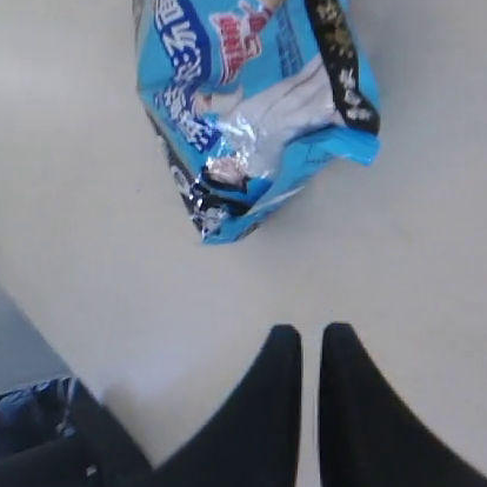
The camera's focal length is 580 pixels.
Getting the fingertips onto the blue bag at x=258, y=85 requires moving 2 cm to the left, 4 cm up and 10 cm forward.
